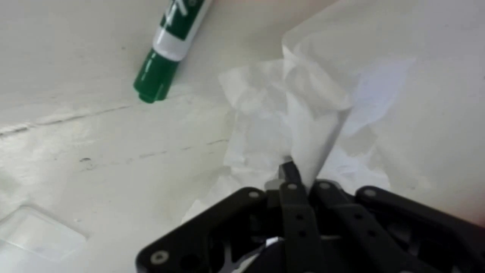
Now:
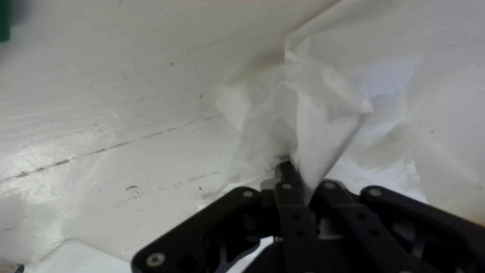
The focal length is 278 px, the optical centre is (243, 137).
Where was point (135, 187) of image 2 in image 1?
[89, 159]
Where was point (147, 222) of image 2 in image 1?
[100, 194]
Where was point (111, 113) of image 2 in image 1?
[68, 87]
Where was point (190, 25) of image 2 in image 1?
[140, 16]
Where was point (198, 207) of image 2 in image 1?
[149, 184]
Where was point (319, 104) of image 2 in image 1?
[254, 95]
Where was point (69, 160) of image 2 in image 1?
[27, 128]
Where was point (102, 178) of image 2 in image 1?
[58, 148]
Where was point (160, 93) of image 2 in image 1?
[113, 73]
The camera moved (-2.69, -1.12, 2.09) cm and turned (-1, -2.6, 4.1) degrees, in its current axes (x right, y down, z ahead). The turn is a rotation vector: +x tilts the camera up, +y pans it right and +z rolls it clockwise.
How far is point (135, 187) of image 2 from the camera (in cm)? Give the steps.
Match in image 1: (89, 159)
Lens distortion: small
Corrected for the turn = (89, 159) rotated by (1, 2.6, -4.1) degrees = (107, 164)
Disparity in x = 107 - 135 = -28 px
Pixels from centre = 107 - 243 = -136 px
Depth = (focal length × move right - pixels from centre × move ahead) / disparity = (278 × (-2.69) - (-136) × 2.09) / (-28) = (-747.82 - (-284.24)) / (-28) = -463.58 / (-28) = 16.6 cm
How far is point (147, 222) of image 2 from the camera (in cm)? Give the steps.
Match in image 1: (100, 194)
Lens distortion: small
Corrected for the turn = (100, 194) rotated by (1, 2.6, -4.1) degrees = (120, 197)
Disparity in x = 120 - 147 = -27 px
Pixels from centre = 120 - 243 = -123 px
Depth = (focal length × move right - pixels from centre × move ahead) / disparity = (278 × (-2.69) - (-123) × 2.09) / (-27) = (-747.82 - (-257.07)) / (-27) = -490.75 / (-27) = 18.2 cm
